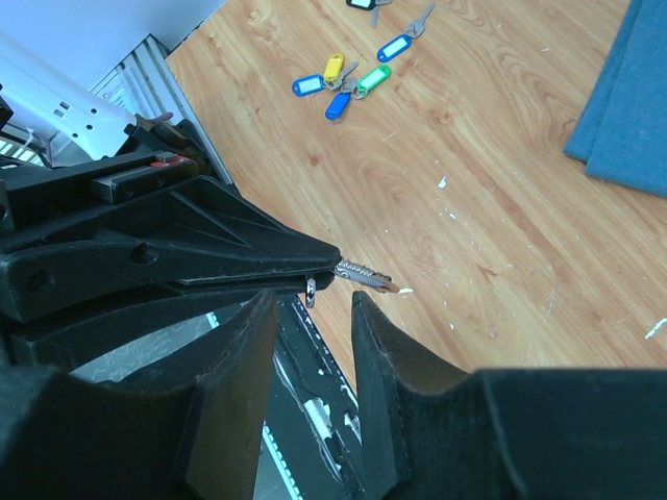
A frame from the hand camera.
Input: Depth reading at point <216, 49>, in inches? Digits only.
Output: 25.8
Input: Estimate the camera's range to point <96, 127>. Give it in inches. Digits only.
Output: 17.4
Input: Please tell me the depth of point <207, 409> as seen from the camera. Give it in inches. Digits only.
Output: 2.5
